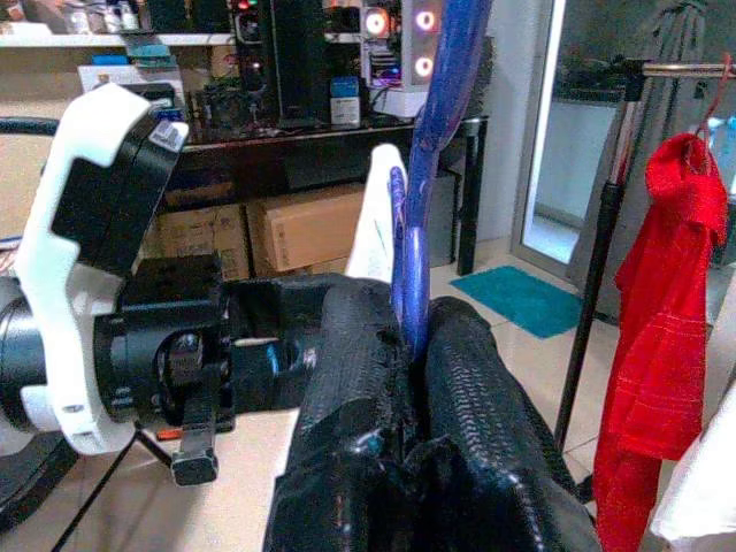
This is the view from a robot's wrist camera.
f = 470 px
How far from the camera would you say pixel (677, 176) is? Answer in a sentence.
From the viewpoint of this photo, pixel (677, 176) is 643mm away.

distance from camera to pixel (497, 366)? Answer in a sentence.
From where the picture was taken, pixel (497, 366) is about 70mm away.

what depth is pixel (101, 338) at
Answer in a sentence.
Relative to the camera, pixel (101, 338) sits at a depth of 142mm.

